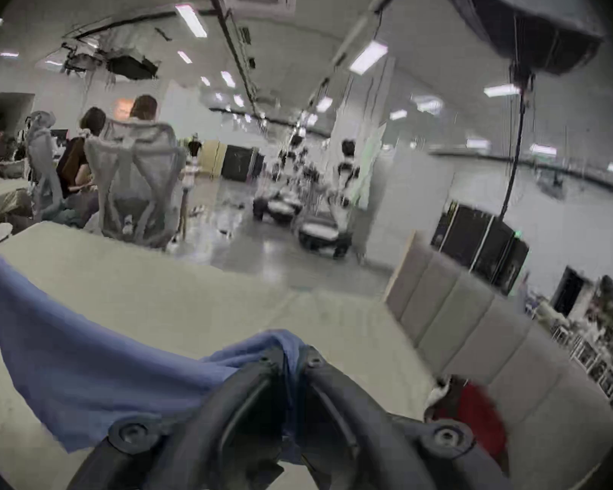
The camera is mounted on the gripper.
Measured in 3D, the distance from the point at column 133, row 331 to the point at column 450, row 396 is 84.3 centimeters.
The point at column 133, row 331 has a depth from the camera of 41.7 centimeters.
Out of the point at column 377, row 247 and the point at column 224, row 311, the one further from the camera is the point at column 377, row 247.
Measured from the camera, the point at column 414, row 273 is 80.6 centimeters away.
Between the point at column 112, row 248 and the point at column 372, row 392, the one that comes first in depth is the point at column 372, row 392.
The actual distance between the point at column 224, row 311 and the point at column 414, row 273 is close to 73.1 centimeters.
